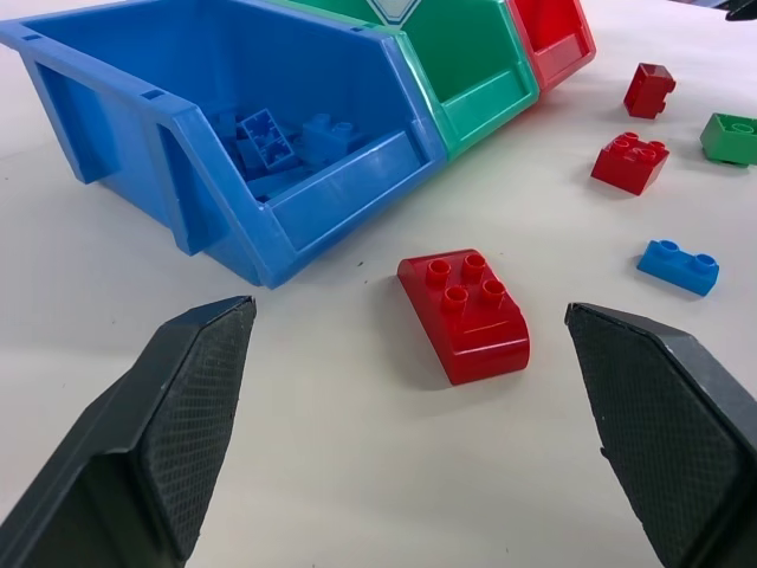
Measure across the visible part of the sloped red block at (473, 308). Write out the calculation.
Physical size ≈ 3.5 cm
Opposite edges: (426, 332), (508, 292)
Size in pixels = sqrt((508 - 426)^2 + (332 - 292)^2) = 91 px
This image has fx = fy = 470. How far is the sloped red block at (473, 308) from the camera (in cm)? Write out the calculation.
Depth = focal length * physical size / size in pixels = 470 * 3.5 / 91 = 18.1 cm
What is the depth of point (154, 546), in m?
0.063
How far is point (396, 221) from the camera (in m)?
0.242
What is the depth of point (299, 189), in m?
0.184
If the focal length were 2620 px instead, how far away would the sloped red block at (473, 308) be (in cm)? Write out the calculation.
Depth = focal length * physical size / size in pixels = 2620 * 3.5 / 91 = 100.8 cm
